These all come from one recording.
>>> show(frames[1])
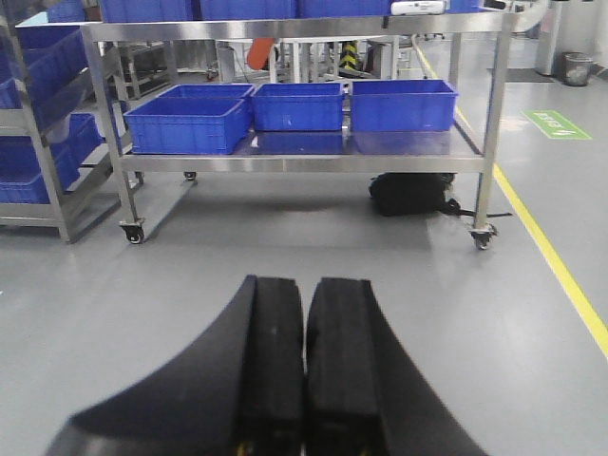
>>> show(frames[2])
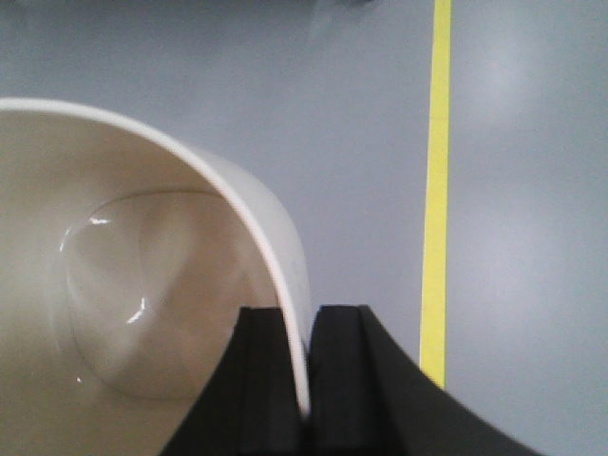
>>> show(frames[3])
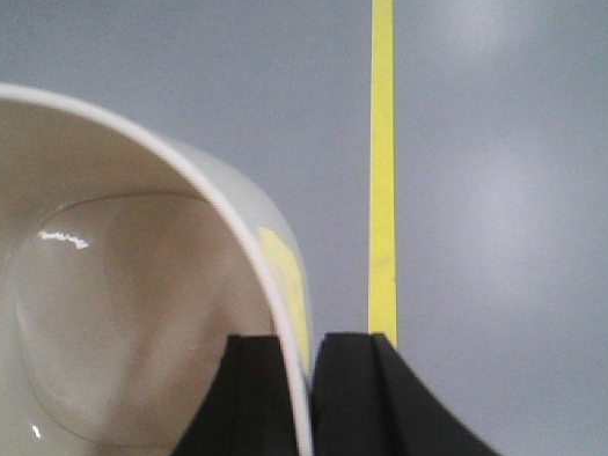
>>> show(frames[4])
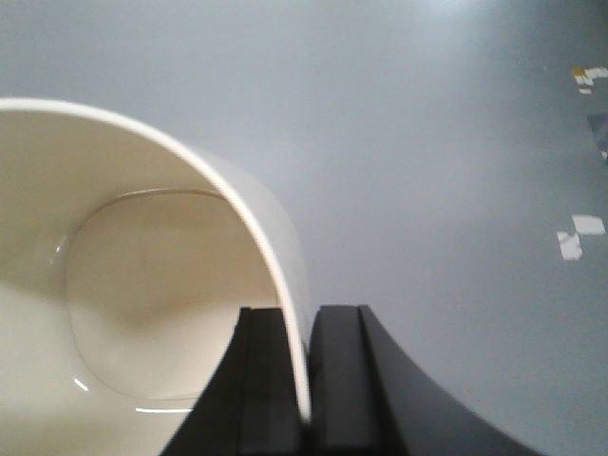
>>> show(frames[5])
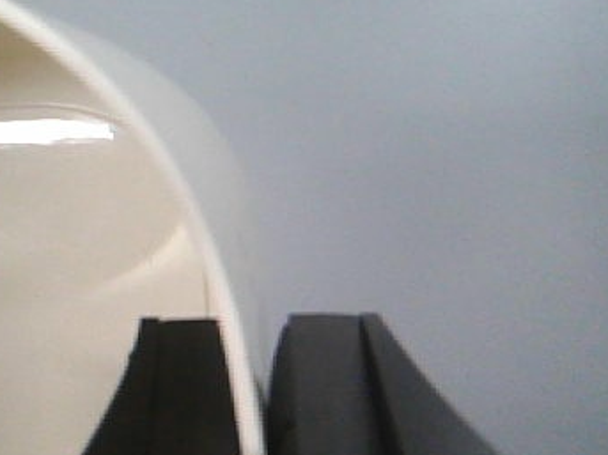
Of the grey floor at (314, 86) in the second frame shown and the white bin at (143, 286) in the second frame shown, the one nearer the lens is the white bin.
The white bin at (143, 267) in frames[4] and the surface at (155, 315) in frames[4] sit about 0.02 m from each other.
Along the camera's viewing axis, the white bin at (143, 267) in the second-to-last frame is 0.18 m out.
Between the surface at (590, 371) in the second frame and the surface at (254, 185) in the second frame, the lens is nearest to the surface at (254, 185) in the second frame.
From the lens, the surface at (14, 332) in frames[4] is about 0.17 m away.
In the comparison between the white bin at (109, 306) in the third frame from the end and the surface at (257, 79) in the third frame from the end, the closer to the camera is the white bin at (109, 306) in the third frame from the end.
